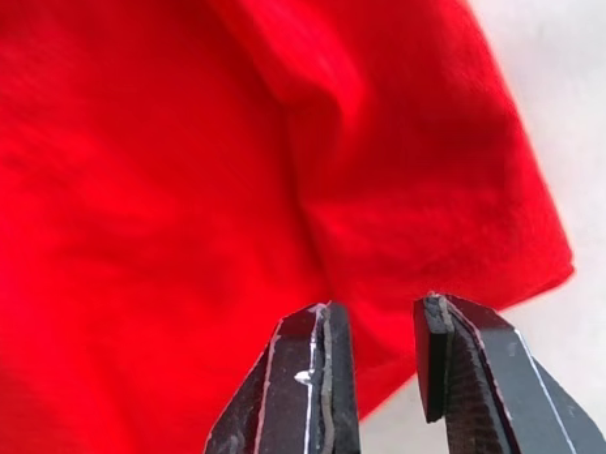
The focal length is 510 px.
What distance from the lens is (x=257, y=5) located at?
0.328 ft

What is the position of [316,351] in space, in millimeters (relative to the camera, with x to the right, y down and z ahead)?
(2, 19, 75)

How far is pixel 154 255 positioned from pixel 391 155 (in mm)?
57

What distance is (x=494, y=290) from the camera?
0.382 feet

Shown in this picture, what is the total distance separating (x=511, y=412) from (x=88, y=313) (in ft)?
0.287

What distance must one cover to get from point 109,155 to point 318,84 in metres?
0.049

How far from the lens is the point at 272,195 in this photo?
120 millimetres

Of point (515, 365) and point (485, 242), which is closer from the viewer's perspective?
point (515, 365)

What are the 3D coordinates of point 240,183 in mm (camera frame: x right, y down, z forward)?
(-14, -10, 118)

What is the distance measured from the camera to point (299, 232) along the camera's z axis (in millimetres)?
123

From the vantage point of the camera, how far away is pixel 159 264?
0.116m

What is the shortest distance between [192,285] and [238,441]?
0.060 m

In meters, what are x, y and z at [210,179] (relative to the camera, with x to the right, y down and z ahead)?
(-0.021, -0.011, 0.119)

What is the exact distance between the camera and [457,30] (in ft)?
0.348

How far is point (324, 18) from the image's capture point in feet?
0.349

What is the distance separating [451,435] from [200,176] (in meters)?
0.077

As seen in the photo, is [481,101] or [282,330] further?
[481,101]

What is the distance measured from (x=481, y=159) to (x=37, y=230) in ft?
0.316

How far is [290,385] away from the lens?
0.225 ft

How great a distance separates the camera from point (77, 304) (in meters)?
0.110
